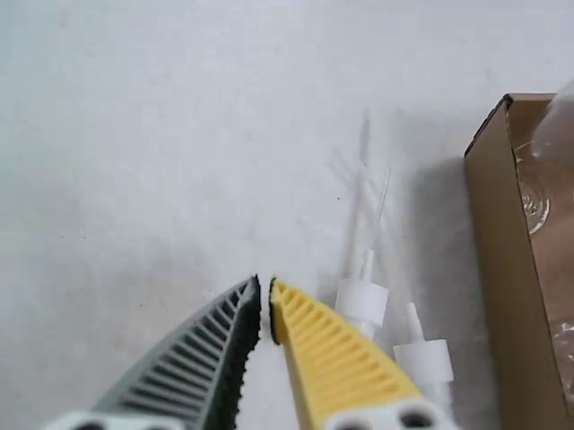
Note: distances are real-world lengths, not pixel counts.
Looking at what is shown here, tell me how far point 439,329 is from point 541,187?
3.71 inches

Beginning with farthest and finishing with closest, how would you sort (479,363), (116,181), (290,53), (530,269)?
1. (290,53)
2. (116,181)
3. (479,363)
4. (530,269)

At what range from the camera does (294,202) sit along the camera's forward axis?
0.211m

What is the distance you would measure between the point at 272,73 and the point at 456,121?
0.365ft

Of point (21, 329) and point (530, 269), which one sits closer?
point (530, 269)

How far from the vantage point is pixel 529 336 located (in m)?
0.153

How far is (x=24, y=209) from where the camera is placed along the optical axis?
208 mm

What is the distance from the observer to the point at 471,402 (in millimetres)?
175

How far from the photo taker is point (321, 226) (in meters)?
0.206

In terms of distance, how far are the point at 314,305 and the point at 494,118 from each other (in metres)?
0.134

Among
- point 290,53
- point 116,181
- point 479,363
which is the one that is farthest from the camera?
point 290,53

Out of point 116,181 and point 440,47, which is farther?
point 440,47

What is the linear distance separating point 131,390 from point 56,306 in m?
0.131

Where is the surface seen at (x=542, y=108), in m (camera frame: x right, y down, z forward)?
(0.113, -0.047, 0.179)

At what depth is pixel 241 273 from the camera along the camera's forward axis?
7.71 inches

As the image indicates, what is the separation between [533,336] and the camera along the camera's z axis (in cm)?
15.1

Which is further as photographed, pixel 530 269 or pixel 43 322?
pixel 43 322

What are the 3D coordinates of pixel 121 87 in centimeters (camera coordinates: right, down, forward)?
(-9.7, -7.6, 23.8)

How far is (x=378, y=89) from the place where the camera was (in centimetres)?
24.0

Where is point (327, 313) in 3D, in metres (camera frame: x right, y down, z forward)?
(0.011, 0.027, 0.112)

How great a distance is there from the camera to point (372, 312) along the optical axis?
0.587ft

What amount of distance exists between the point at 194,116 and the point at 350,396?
7.39 inches

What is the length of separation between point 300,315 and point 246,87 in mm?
167
